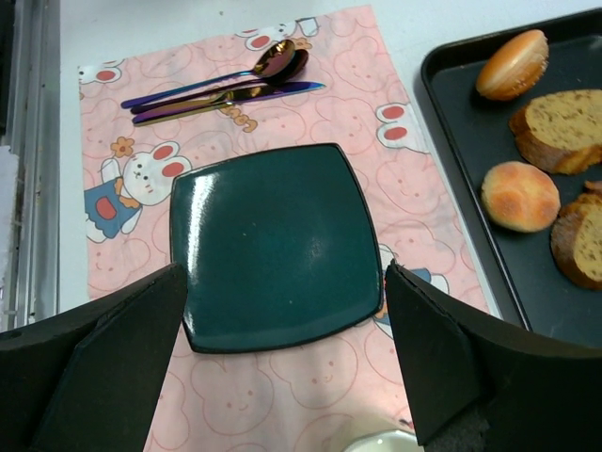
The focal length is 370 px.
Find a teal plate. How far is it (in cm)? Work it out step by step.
Position in the image: (274, 245)
Edges: (256, 153), (292, 345)
Apparent size = √((292 - 256)² + (345 - 153)²) = 195 px
True size ≈ 18.6 cm
Distance from the camera = focal length × true size / apparent size = 370 × 18.6 / 195 = 35.3 cm
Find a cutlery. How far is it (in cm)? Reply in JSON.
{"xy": [221, 89], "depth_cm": 41.6}
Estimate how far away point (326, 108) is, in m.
0.398
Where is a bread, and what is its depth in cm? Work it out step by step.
Position in the image: (513, 64)
Edges: (498, 50), (533, 85)
Apparent size = √((533 - 498)² + (85 - 50)²) = 49 px
True size ≈ 4.9 cm
Distance from the camera = focal length × true size / apparent size = 370 × 4.9 / 49 = 37.0 cm
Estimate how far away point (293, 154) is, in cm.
36.3
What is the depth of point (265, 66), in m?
0.411
